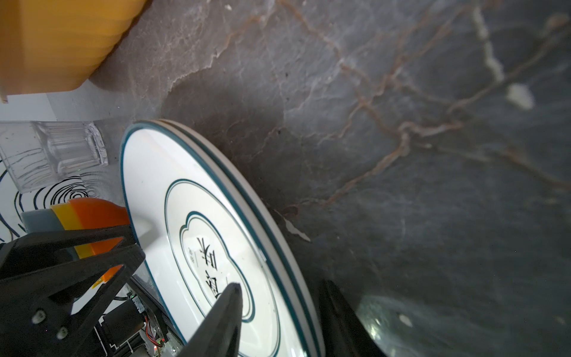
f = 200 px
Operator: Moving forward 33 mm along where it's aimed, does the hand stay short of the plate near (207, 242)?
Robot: yep
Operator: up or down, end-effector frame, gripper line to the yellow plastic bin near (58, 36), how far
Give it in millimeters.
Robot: up 104
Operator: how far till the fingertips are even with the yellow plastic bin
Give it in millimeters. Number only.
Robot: 76
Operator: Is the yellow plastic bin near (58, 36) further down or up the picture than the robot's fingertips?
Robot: up
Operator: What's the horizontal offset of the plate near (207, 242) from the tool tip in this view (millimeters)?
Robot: left 51
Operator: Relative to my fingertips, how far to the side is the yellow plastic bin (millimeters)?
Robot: left 124
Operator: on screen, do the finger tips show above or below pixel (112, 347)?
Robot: above
